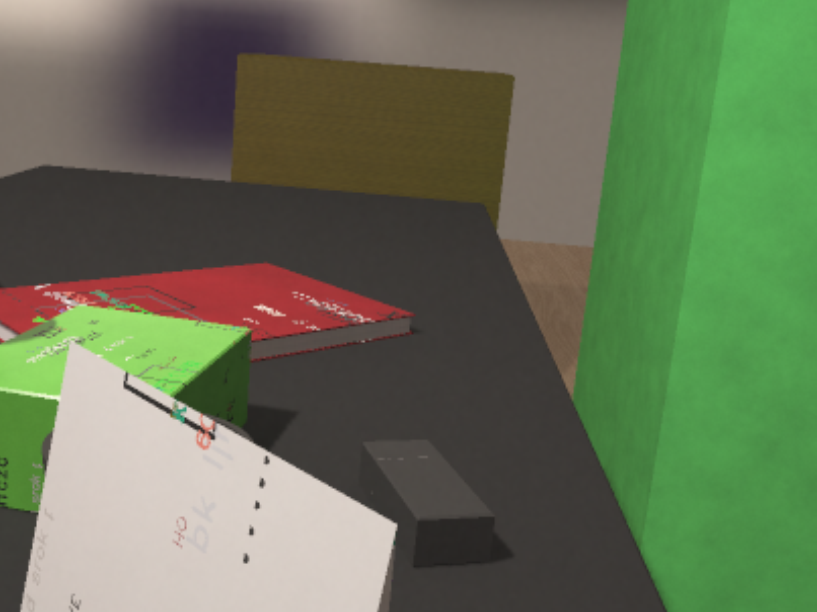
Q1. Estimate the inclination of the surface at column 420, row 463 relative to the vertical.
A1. 90 deg

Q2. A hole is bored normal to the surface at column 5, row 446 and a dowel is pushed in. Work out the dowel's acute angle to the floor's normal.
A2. 90 deg

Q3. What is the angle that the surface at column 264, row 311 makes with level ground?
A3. 0 deg

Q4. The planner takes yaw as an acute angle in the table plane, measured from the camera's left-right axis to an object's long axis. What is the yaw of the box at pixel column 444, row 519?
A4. 71 deg

